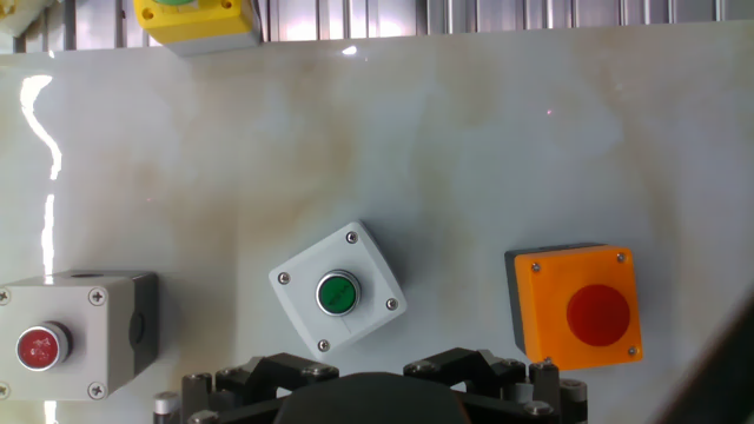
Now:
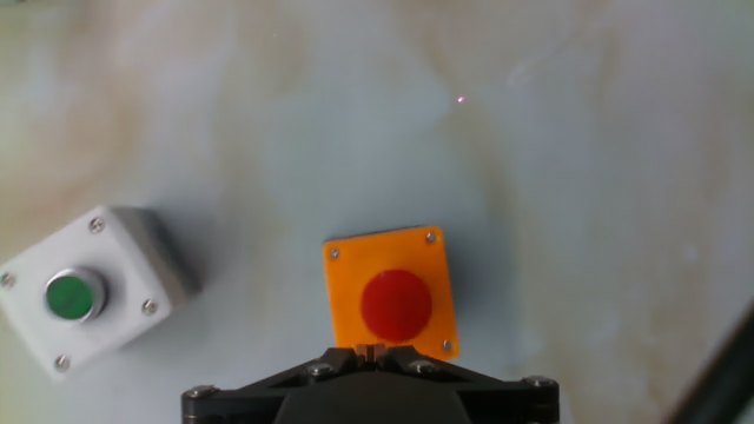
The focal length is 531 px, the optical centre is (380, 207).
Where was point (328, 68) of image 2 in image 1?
[513, 102]
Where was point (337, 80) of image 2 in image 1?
[520, 112]
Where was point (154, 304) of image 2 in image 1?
[395, 302]
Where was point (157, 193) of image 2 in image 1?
[367, 207]
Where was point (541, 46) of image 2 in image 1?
[705, 83]
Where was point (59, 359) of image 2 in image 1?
[320, 343]
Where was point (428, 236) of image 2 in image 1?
[618, 255]
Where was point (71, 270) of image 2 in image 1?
[337, 272]
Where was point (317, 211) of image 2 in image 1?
[500, 227]
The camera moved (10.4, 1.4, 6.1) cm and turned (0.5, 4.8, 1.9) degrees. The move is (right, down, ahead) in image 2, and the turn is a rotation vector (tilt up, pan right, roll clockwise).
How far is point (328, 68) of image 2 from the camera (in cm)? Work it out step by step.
In image 1: (513, 102)
Lens distortion: small
With the camera's turn undone = (513, 102) rotated by (-0.5, -4.8, -1.9) degrees = (463, 105)
Shift in x = 463 - 328 = 135 px
Pixels from centre = 463 - 380 = 83 px
Depth = (focal length * move right - pixels from centre * move ahead) / shift = (531 * 10.4 - 83 * 6.1) / 135 = (5522.4 - 506.3) / 135 = 5016.1 / 135 = 37.2 cm
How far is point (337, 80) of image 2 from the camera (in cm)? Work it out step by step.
In image 1: (520, 112)
Lens distortion: small
With the camera's turn undone = (520, 112) rotated by (-0.5, -4.8, -1.9) degrees = (470, 115)
Shift in x = 470 - 337 = 133 px
Pixels from centre = 470 - 380 = 90 px
Depth = (focal length * move right - pixels from centre * move ahead) / shift = (531 * 10.4 - 90 * 6.1) / 133 = (5522.4 - 549) / 133 = 4973.4 / 133 = 37.4 cm
